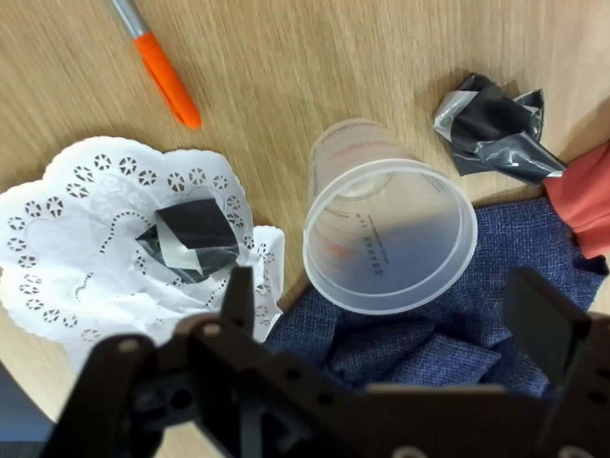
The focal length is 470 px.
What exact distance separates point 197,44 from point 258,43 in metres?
0.04

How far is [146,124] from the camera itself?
311 millimetres

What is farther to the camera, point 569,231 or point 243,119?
point 569,231

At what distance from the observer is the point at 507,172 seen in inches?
12.52

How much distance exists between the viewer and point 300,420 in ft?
0.27

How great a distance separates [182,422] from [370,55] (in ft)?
0.85

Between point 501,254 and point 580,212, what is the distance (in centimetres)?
6.4

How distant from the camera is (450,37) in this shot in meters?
0.30

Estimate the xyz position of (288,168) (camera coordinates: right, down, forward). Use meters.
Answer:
(-0.012, -0.044, 0.339)

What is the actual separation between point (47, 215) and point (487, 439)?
1.065ft

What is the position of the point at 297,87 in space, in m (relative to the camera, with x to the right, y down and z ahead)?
(-0.005, -0.094, 0.310)

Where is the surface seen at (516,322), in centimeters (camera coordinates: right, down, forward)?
(6.9, 3.1, 15.4)

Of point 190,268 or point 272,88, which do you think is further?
point 190,268

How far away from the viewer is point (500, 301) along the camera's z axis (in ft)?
1.31

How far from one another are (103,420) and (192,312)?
289 mm

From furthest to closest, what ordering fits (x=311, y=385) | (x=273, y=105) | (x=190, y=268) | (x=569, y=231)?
(x=569, y=231) → (x=190, y=268) → (x=273, y=105) → (x=311, y=385)

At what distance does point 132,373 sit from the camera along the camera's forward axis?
0.317 feet

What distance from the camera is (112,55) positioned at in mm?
288

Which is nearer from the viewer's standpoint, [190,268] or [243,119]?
[243,119]

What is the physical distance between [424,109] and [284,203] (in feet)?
0.39

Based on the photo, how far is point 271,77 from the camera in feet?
1.00

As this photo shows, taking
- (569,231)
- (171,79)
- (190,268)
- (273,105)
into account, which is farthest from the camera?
(569,231)

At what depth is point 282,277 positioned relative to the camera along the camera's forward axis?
0.37 meters
